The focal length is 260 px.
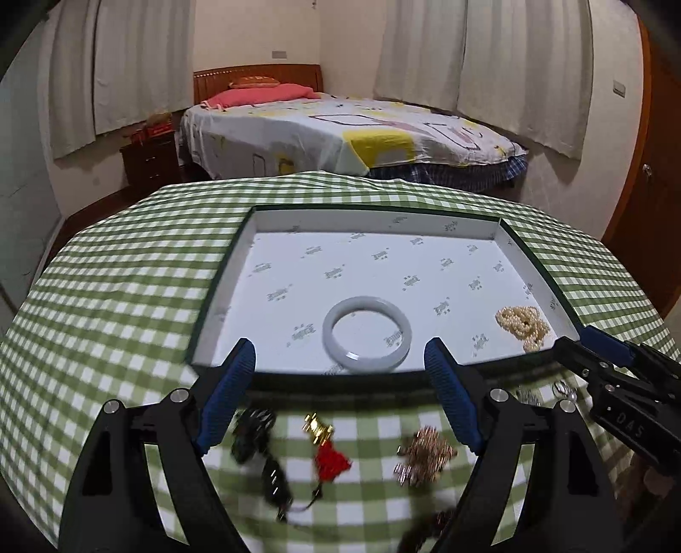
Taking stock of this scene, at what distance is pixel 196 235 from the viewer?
0.31 metres

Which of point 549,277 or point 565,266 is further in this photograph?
point 565,266

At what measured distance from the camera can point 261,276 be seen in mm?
249

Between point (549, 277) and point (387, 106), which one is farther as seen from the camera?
point (387, 106)

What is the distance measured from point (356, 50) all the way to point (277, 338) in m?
2.70

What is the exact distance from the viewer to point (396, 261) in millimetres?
276

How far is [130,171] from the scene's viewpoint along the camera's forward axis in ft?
4.50

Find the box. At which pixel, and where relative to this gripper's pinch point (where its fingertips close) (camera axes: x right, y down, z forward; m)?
[221,294], offset (-0.099, -0.018, 0.074)

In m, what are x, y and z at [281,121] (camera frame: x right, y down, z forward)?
(-0.166, -0.429, 0.634)

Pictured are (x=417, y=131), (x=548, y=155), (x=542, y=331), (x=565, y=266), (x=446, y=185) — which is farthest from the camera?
(x=548, y=155)

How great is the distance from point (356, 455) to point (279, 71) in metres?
2.86

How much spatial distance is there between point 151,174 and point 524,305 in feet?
7.32

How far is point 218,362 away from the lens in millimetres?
174

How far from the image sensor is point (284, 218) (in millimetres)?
303

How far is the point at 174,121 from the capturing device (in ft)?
5.29

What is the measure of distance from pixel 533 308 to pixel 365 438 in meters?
0.20

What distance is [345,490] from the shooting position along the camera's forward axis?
11.4 centimetres

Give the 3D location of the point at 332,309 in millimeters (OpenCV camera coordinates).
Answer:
(-7, 29, 217)
